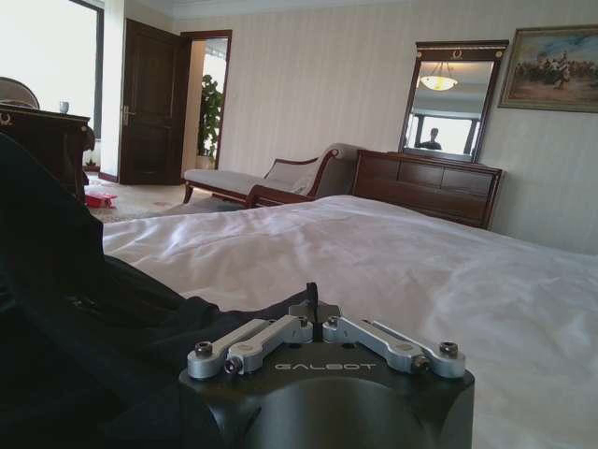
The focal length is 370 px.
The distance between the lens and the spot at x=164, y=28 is 472 cm.
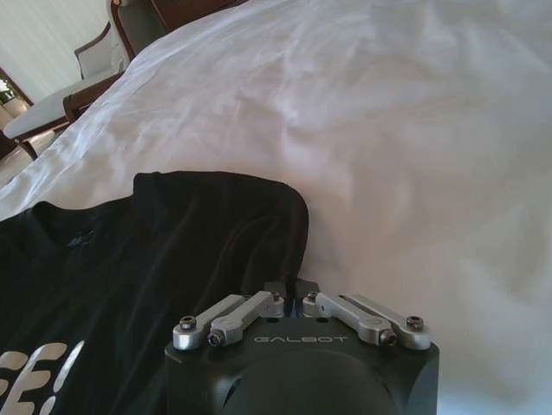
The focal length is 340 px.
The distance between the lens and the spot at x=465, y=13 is 41 cm.
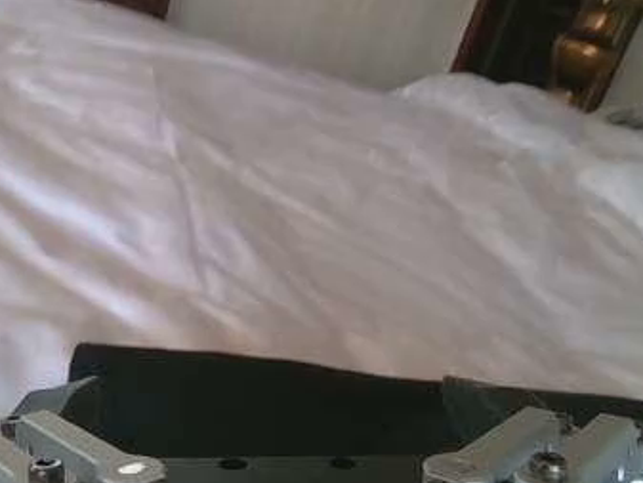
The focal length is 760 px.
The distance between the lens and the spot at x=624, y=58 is 286 cm.
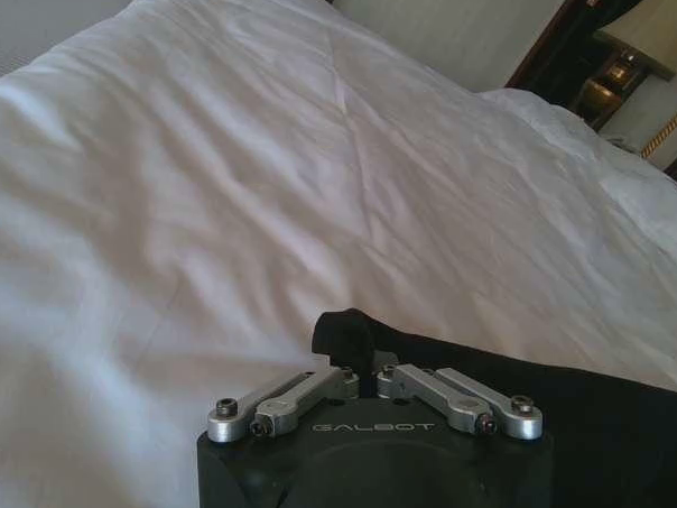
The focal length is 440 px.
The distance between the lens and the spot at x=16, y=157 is 24 cm.
